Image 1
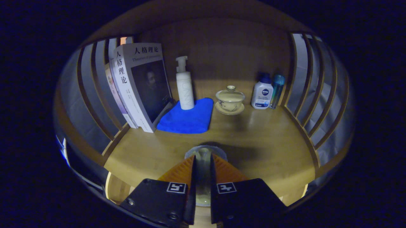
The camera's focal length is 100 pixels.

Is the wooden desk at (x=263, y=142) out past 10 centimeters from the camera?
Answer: Yes
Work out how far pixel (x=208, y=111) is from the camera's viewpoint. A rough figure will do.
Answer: Approximately 28 centimeters
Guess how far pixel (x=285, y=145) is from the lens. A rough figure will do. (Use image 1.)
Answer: Approximately 18 centimeters
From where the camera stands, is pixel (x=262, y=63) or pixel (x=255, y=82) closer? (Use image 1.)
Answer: Pixel (x=262, y=63)
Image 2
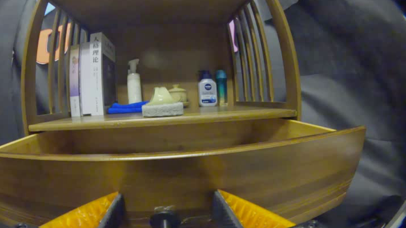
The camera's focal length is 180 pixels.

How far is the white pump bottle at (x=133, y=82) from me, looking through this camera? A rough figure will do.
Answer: Approximately 55 centimeters
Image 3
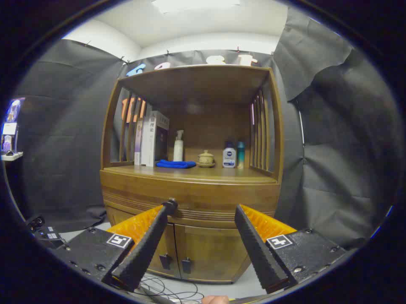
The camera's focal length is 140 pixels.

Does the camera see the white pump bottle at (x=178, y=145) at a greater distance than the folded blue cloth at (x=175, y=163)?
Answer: Yes
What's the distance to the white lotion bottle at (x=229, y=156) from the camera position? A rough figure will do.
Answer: Approximately 62 centimeters
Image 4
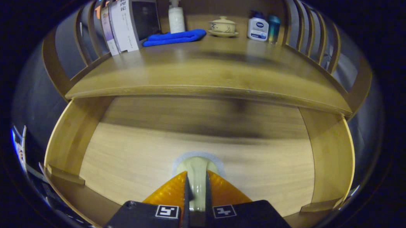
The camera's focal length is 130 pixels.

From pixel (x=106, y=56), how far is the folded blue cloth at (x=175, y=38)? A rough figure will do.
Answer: Approximately 20 centimeters
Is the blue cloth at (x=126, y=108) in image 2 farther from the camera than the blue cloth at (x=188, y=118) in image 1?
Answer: Yes
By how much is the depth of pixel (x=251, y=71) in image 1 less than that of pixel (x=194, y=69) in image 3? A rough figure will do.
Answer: 10 centimeters
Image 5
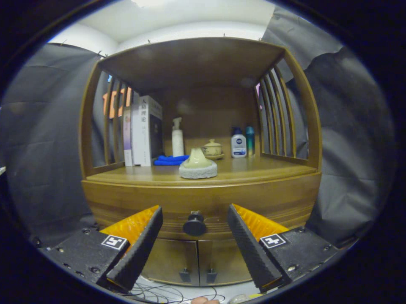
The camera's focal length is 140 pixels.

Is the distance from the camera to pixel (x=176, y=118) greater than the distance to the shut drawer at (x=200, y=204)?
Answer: Yes
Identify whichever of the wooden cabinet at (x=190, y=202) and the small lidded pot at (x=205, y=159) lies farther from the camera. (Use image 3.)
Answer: The small lidded pot
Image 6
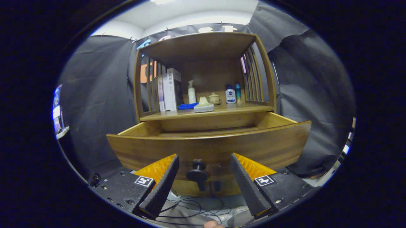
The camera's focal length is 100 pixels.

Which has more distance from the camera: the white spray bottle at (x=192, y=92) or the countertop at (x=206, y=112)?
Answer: The white spray bottle
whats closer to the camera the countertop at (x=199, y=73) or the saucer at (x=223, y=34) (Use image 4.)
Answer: The countertop
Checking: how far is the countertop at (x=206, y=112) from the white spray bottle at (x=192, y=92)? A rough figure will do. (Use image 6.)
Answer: Approximately 33 centimeters
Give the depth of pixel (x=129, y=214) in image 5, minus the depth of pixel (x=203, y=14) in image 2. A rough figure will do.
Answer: -32 centimeters
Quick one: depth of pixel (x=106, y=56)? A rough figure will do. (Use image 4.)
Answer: Approximately 22 centimeters
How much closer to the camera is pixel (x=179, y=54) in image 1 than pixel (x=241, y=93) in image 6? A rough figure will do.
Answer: 40 centimeters
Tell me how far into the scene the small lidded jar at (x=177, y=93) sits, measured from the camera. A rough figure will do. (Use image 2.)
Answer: Approximately 55 centimeters
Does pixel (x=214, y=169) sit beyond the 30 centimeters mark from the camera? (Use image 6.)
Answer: No
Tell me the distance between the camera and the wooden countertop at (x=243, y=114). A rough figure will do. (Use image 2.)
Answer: Approximately 32 centimeters
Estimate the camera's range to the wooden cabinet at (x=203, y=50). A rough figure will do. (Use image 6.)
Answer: Approximately 45 centimeters
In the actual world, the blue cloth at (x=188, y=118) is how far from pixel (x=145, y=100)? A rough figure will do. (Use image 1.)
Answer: Approximately 12 centimeters
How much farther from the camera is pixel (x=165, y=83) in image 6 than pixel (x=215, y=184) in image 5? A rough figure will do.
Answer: 28 centimeters
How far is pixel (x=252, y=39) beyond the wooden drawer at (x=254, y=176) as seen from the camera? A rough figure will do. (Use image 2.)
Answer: Approximately 31 centimeters
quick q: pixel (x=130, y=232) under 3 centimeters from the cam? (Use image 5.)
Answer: No
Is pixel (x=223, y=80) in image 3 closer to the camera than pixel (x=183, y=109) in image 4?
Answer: No
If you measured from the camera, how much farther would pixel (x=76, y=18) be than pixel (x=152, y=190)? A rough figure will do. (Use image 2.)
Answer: Approximately 27 centimeters
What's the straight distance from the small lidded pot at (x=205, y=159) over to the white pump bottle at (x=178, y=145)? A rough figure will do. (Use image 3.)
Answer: Approximately 15 centimeters
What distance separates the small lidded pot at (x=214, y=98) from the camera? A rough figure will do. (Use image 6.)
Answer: Approximately 59 centimeters
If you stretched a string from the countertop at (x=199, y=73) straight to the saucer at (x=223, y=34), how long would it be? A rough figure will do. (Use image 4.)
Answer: Approximately 25 centimeters
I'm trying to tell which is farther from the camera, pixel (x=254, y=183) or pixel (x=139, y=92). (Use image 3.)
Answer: Pixel (x=139, y=92)
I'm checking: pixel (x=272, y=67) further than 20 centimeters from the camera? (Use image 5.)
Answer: Yes
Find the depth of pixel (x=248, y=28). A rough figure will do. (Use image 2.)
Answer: Approximately 49 centimeters
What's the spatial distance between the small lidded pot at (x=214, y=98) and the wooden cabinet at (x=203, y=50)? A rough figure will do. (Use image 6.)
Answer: Approximately 33 centimeters
